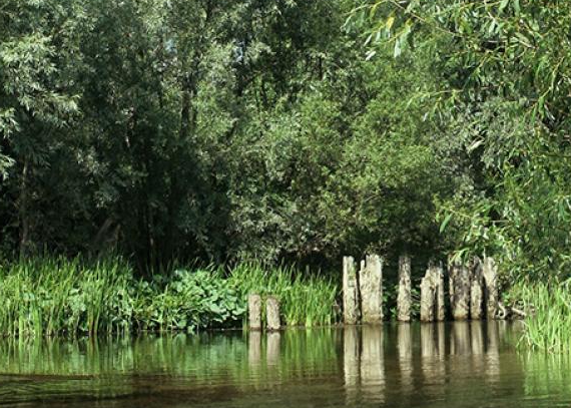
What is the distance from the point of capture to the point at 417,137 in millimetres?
32596

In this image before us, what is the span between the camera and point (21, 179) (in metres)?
29.7

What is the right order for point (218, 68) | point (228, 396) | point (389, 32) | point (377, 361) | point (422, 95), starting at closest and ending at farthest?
1. point (389, 32)
2. point (422, 95)
3. point (228, 396)
4. point (377, 361)
5. point (218, 68)

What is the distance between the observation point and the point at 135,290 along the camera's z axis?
1137 inches

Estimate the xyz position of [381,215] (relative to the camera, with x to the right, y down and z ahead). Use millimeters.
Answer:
(2700, 311, 32583)

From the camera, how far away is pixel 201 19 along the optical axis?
32.2 m

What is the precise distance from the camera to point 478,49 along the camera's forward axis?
31.4 feet

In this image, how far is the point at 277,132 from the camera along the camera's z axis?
31304 millimetres

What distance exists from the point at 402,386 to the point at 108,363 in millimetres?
6210

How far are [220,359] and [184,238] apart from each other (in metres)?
13.5

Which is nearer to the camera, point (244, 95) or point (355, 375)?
point (355, 375)

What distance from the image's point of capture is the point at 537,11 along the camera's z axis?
8.78 meters

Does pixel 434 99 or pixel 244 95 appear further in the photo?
pixel 244 95

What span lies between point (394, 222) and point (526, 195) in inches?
883

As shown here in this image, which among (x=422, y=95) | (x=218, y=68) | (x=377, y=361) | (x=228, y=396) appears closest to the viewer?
(x=422, y=95)

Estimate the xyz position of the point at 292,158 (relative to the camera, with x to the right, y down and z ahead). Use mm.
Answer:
(186, -1287, 33001)

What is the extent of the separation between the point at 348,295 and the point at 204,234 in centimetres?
458

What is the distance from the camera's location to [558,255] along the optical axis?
10.0 metres

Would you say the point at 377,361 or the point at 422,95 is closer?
the point at 422,95

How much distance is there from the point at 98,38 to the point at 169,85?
326cm

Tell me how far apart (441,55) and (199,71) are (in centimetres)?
2180

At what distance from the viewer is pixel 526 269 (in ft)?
35.6

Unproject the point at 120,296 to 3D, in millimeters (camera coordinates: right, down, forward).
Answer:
(-3993, 2234, 28090)
